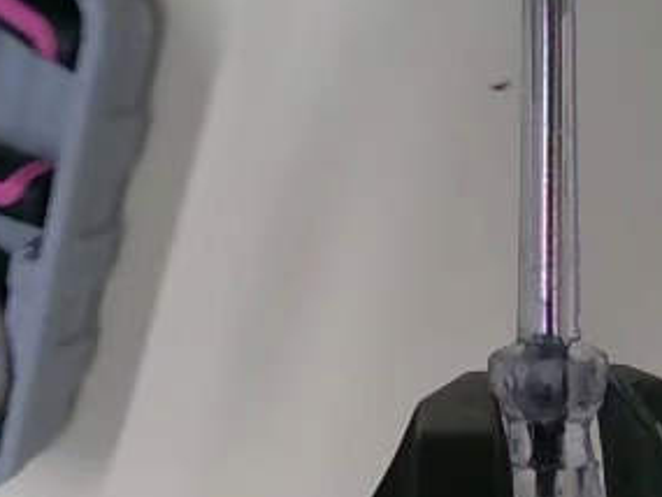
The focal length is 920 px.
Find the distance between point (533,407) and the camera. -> 9 centimetres.
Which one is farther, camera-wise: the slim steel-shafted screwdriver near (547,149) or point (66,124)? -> Point (66,124).
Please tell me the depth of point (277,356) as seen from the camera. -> 19 centimetres.
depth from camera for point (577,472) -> 9 centimetres.
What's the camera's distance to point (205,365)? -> 20 centimetres.
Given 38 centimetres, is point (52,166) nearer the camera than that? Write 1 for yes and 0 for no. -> 1
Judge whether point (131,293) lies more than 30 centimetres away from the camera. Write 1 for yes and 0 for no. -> 0
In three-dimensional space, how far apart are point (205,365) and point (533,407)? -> 11 centimetres.
